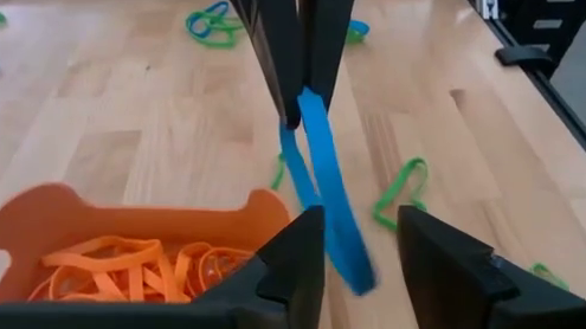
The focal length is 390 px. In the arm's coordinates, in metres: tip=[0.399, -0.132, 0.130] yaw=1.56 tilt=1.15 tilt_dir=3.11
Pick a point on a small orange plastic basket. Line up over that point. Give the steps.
Small orange plastic basket: at (45, 221)
Going straight down, the gripper lands at: (359, 243)
Offset right in the picture ≈ -0.165 m
Offset up in the picture ≈ 0.063 m
Picture right, in the arm's axes = (cos(yaw), sin(yaw)) = (cos(1.56), sin(1.56)) = (0.011, 1.000)
Picture up, in the arm's axes = (-sin(yaw), cos(yaw)) = (-1.000, 0.011)
Move = offset right × picture right + offset up × picture up = -0.165 × (0.011, 1.000) + 0.063 × (-1.000, 0.011) = (-0.065, -0.164) m
New position = tip + move = (0.399, -0.132) + (-0.065, -0.164) = (0.334, -0.296) m
Distance to move = √((-0.065)² + (-0.164)²) = 0.176 m
Lined up before moving (within 0.02 m)? 0.176 ≥ 0.02, so no
